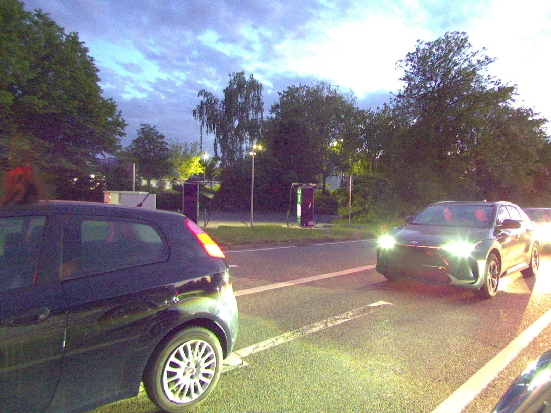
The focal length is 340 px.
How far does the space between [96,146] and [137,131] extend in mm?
22743

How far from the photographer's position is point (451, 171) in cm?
2961

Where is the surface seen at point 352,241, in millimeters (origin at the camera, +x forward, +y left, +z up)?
(13668, -3041, -1341)

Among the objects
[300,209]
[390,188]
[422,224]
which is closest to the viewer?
[422,224]

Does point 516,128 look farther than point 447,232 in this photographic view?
Yes

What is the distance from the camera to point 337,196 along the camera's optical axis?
81.7 ft

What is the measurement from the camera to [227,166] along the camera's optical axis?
37.1 m

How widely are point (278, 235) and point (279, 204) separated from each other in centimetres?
2250

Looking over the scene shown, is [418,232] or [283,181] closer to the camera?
[418,232]

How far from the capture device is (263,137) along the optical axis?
118 feet

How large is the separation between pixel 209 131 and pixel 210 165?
70.6ft

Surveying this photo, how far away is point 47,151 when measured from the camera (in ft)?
72.3

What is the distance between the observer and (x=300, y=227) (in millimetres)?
17896

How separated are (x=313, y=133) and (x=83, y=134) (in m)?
24.7

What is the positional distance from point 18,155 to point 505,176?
4168 cm

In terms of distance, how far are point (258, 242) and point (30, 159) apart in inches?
657

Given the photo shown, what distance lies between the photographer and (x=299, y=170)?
42394 mm

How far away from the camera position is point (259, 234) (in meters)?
14.3

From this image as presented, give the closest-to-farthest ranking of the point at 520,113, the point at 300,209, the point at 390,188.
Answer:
1. the point at 300,209
2. the point at 390,188
3. the point at 520,113

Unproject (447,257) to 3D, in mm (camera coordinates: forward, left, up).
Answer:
(5635, -2746, -785)

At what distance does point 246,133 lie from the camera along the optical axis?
124ft

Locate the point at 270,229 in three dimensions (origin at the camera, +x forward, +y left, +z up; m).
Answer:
(16.61, 0.23, -1.08)
